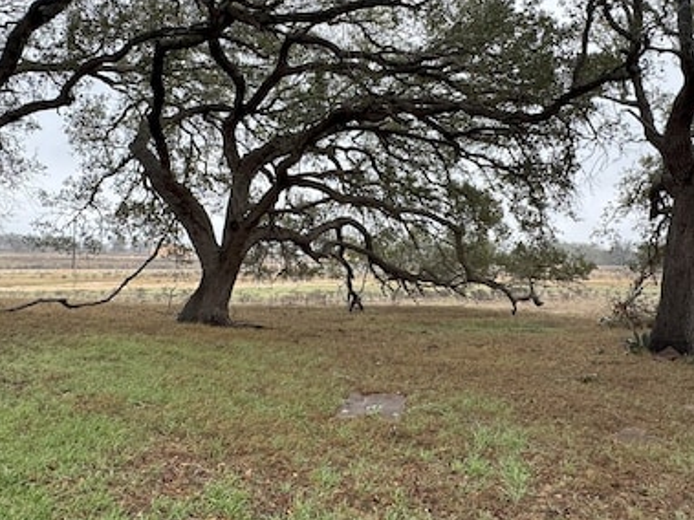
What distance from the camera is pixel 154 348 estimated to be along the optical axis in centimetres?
759

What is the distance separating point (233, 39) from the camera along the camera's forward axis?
28.1ft

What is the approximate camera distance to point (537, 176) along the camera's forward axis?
1003cm

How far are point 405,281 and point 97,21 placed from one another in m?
7.55

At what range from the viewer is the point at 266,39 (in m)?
9.43

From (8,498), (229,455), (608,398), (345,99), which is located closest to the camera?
(8,498)

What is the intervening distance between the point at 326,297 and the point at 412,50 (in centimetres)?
1886

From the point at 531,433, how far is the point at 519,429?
0.35ft

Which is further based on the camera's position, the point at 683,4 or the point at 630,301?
the point at 630,301

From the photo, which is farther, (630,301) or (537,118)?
(630,301)

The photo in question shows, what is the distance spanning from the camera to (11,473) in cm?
348

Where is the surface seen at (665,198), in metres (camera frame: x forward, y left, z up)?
(12.00, -6.53, 1.29)

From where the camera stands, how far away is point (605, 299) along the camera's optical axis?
28.6 meters

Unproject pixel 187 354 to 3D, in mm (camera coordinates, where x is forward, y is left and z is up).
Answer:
(7423, 1954, -1129)

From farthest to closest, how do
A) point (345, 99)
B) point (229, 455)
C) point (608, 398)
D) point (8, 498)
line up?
point (345, 99), point (608, 398), point (229, 455), point (8, 498)

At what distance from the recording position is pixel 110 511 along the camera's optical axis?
3.21 metres

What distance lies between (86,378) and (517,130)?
695 cm

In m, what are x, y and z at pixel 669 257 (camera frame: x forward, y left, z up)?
(8.86, -4.83, 0.07)

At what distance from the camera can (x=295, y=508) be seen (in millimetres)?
3354

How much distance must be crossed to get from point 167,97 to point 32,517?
8944 mm

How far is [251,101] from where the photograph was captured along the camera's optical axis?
957 centimetres

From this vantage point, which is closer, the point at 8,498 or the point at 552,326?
the point at 8,498

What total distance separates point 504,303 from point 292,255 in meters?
14.8
